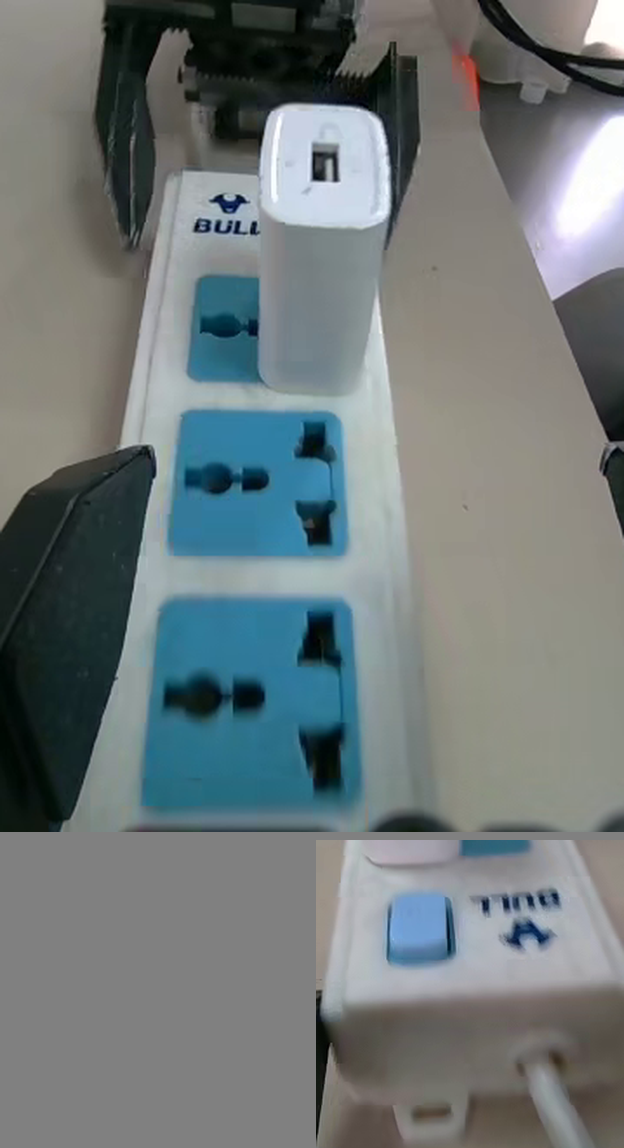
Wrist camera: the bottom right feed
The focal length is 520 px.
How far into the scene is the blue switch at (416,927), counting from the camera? I'd say 9 cm.
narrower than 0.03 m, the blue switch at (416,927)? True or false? true
